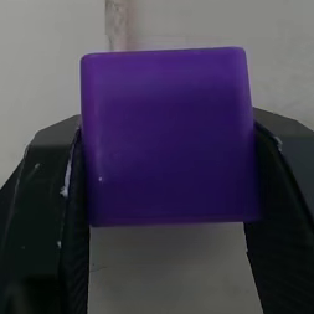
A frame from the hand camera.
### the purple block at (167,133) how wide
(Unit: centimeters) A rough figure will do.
3cm

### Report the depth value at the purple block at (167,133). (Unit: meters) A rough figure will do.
0.08m

